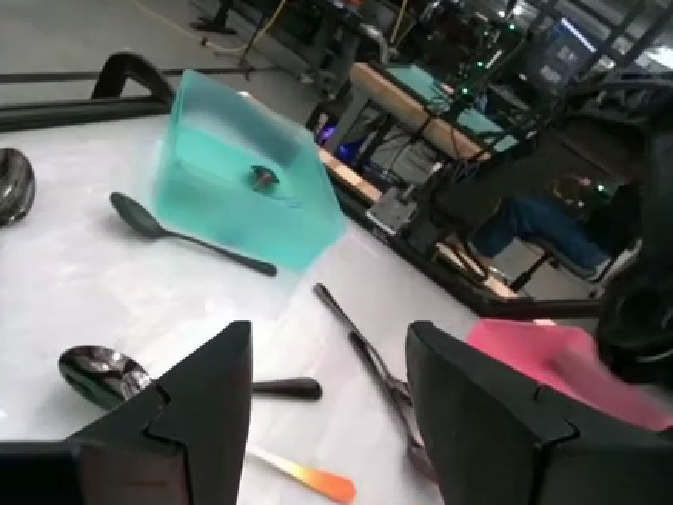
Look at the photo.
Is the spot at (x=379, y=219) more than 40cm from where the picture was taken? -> yes
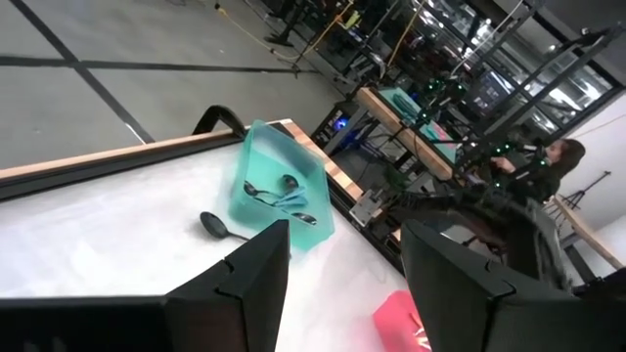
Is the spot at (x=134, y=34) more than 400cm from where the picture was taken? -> no
